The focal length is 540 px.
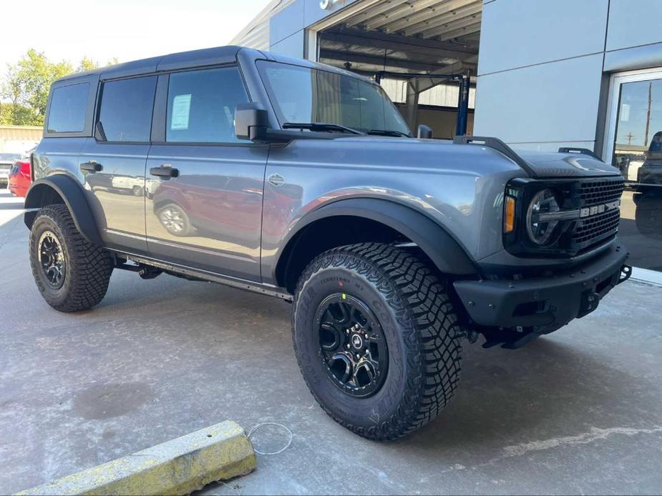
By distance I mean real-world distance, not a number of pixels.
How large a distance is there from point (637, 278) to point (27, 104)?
69304mm

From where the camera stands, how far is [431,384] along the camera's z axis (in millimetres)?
2326

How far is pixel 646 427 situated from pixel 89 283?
13.1 ft

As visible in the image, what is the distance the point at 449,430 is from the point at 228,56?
255 centimetres

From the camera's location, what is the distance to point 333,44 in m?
14.0

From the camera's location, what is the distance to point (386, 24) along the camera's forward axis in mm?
12984

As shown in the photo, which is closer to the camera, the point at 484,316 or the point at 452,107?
the point at 484,316

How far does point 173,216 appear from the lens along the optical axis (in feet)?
11.6

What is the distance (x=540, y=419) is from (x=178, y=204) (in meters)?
2.51

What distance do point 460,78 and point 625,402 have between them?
599 inches

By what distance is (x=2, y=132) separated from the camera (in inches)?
1219

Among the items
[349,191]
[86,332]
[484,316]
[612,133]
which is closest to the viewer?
[484,316]

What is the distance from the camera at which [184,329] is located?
13.7 ft

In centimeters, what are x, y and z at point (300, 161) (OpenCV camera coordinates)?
(-17, -46, 288)

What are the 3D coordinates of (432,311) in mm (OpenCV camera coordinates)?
(447, 278, 2355)

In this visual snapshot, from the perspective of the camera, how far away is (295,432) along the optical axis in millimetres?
2662

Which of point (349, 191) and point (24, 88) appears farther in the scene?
point (24, 88)

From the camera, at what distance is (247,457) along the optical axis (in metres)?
2.30

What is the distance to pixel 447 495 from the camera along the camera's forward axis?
7.20 feet

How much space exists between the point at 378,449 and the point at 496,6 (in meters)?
6.72

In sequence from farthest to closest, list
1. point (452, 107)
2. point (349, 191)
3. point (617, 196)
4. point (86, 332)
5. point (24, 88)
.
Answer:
point (24, 88)
point (452, 107)
point (86, 332)
point (617, 196)
point (349, 191)

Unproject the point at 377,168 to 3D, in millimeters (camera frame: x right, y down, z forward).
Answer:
(225, -386, 2592)
